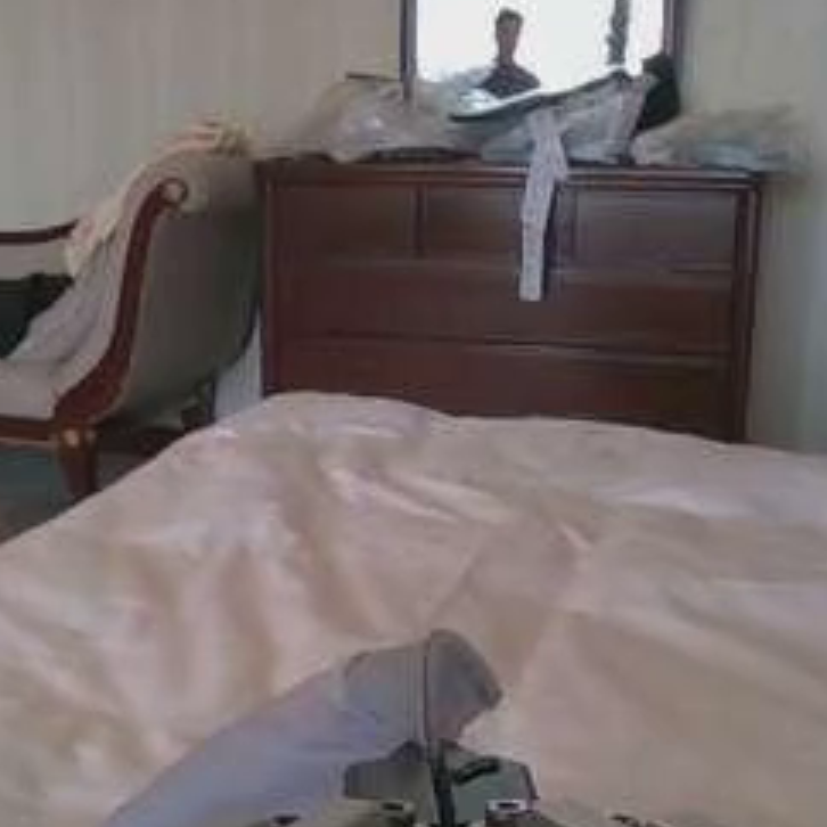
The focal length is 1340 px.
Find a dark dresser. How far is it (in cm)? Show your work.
Location: (387, 258)
Edge pixels: (267, 270), (751, 307)
Size in the image = √((751 - 267)² + (307 - 270)²) = 485 px
Real size ≈ 113.6 cm
Distance from the camera = focal length · real size / size in the image = 1340 · 113.6 / 485 = 313.9 cm
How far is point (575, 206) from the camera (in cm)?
299.6
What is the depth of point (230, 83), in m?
3.711
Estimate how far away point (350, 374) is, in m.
3.259
